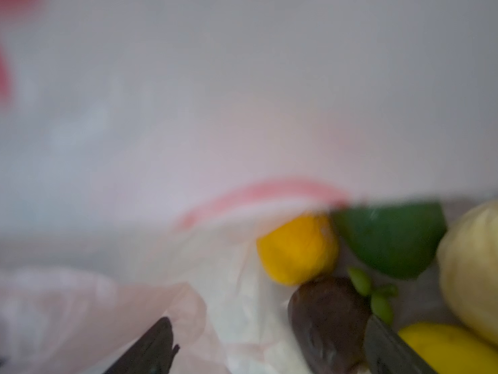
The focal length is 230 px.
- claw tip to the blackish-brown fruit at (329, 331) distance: 5.8 cm
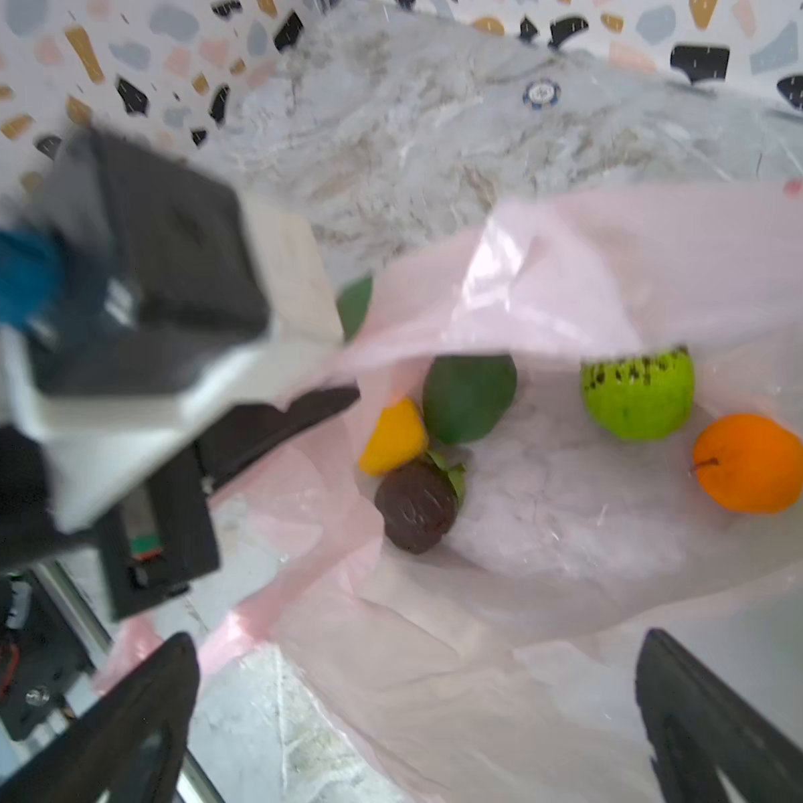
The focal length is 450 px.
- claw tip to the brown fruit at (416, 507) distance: 21.3 cm
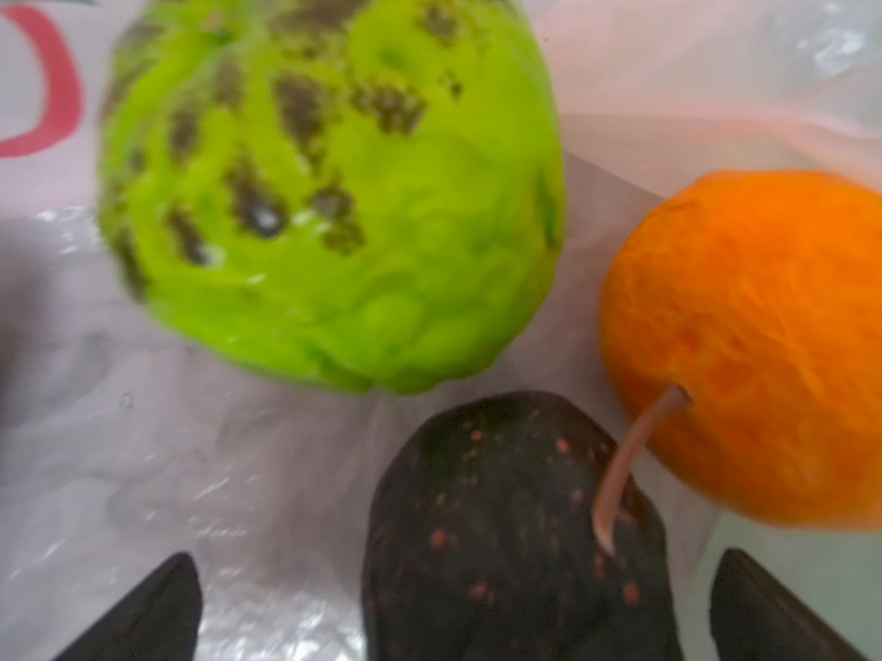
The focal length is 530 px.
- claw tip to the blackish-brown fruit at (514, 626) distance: 2.6 cm
